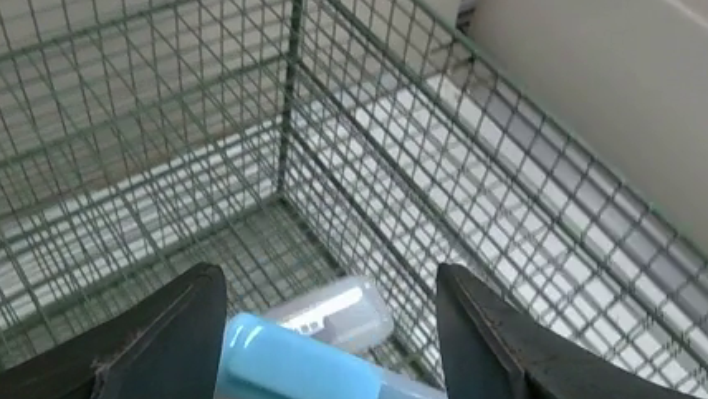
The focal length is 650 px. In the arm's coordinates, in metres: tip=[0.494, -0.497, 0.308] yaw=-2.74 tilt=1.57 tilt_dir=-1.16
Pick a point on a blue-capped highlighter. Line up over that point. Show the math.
Blue-capped highlighter: at (277, 370)
Going straight down, the gripper lands at: (313, 347)
Error right in the image: about -0.010 m
Error up in the image: about -0.012 m
Image right, in the arm's axes = (cos(yaw), sin(yaw)) = (cos(-2.74), sin(-2.74)) = (-0.920, -0.391)
Image up, in the arm's axes = (-sin(yaw), cos(yaw)) = (0.391, -0.920)
Move = error right * image right + error up * image up = -0.010 * (-0.920, -0.391) + (-0.012) * (0.391, -0.920) = (0.005, 0.015) m
New position = tip + move = (0.494, -0.497) + (0.005, 0.015) = (0.499, -0.482) m
Length of the move = sqrt(0.005^2 + 0.015^2) = 0.016 m
Already lined up (within 0.02 m)? 0.016 < 0.02, so yes
